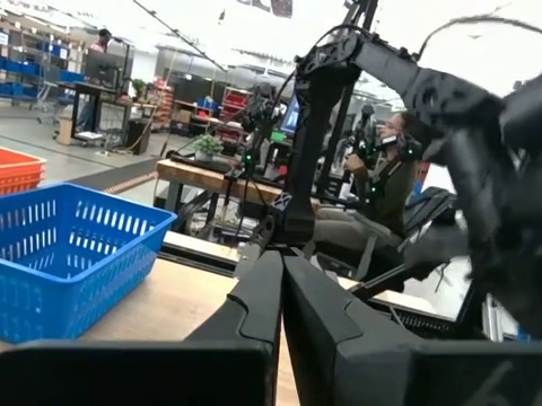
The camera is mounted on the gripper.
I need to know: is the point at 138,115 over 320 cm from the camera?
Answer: Yes
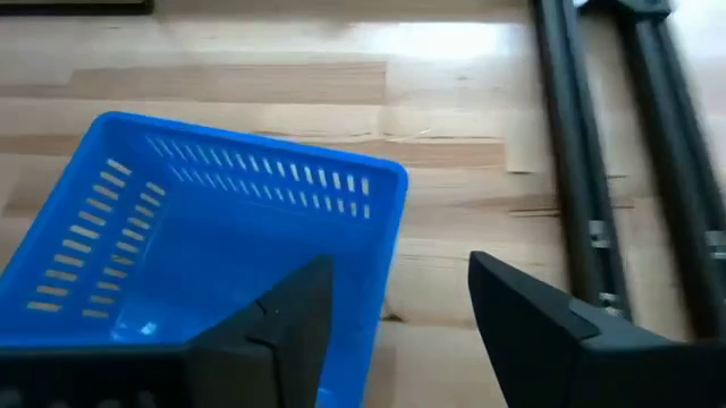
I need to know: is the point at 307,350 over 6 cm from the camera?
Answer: Yes
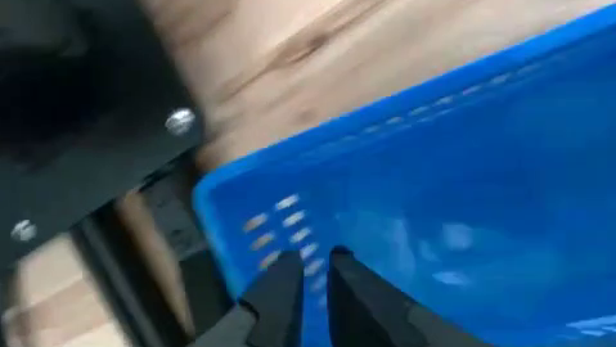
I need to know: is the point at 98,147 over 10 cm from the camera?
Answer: Yes
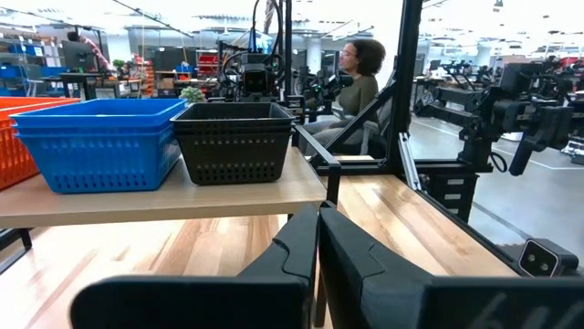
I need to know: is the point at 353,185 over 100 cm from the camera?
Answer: No
